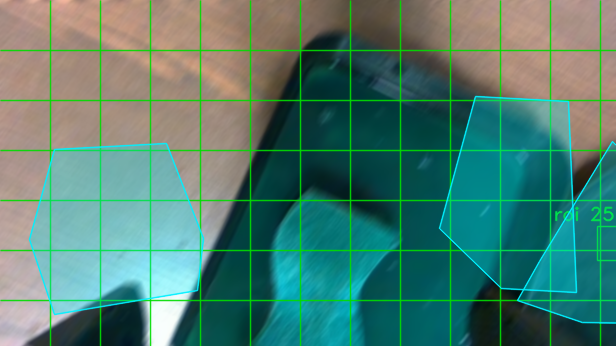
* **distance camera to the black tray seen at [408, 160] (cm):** 29
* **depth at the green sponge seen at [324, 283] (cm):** 25
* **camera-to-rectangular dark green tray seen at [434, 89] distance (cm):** 27
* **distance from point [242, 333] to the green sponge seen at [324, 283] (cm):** 7
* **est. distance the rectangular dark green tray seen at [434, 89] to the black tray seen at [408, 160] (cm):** 5
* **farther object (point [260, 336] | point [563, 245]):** point [563, 245]
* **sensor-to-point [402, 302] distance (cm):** 28
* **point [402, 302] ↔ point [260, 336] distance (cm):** 10
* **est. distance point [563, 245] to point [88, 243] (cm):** 32
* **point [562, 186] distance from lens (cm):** 26
